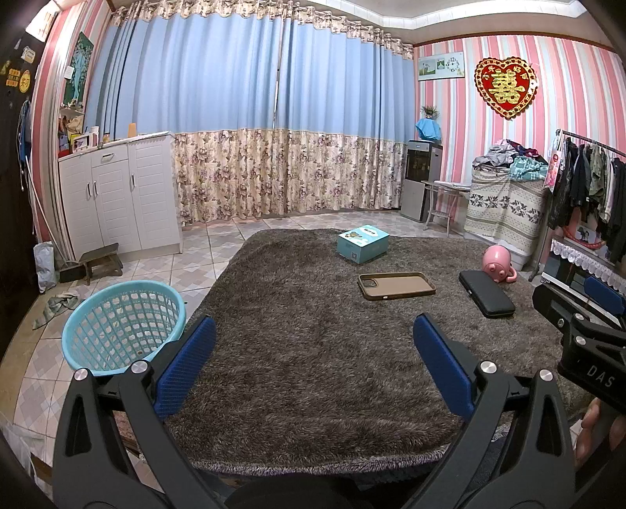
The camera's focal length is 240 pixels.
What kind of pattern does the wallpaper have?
Vertical stripes

Which is closer to the camera if you compare the brown phone case @ <395, 285> and the surface at <329, 217>?
Should be the brown phone case @ <395, 285>.

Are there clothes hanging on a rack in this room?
Yes, on the right

Distance from camera to the pink pig-shaped mug @ <498, 264> minus distance to the black case @ <486, 298>: what is it?
About 0.065 meters further away.

In this picture, how far from the camera is the teal box @ <362, 243>?
It's roughly 0.505 meters from the lens.

Estimate the camera's range to the grey shaggy rug @ <305, 352>.
That's 0.281 meters.

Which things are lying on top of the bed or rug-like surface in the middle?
A teal box, a tan tray-like item with a dark rim, a black case and a pink pig-shaped object

